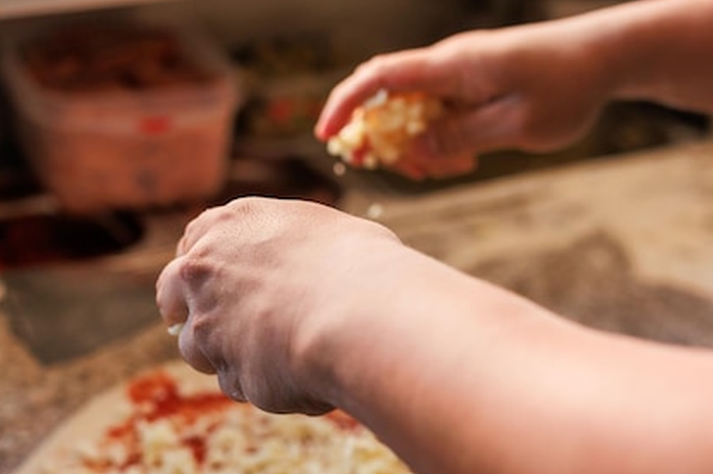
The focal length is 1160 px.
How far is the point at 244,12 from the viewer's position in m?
1.47

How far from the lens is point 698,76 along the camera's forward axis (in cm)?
90

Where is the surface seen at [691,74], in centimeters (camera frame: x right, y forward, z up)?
(26, 90, 12)

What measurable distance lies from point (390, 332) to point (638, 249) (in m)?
0.84

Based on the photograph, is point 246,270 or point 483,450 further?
point 246,270

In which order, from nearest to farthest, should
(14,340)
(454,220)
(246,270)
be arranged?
1. (246,270)
2. (14,340)
3. (454,220)

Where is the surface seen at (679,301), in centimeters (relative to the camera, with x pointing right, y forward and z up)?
(33, 118, -7)

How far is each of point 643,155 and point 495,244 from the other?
0.33m

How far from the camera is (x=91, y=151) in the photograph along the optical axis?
3.97 feet

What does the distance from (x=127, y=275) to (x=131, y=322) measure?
0.06m

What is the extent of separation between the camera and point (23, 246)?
1.22 metres

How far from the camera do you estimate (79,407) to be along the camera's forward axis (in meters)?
0.99

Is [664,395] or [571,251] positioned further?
[571,251]

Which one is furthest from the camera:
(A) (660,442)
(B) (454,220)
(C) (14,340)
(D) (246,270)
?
(B) (454,220)

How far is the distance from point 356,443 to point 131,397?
208mm

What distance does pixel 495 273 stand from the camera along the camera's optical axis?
1.20m

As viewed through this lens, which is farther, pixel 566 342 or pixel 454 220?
pixel 454 220

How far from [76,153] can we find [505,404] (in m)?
0.85

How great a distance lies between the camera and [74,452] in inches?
36.3

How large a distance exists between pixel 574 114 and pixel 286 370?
46 centimetres

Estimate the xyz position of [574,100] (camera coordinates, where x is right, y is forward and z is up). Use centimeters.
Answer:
(17, 90, 11)

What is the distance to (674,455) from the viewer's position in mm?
412

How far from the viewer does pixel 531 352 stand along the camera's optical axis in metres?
0.46
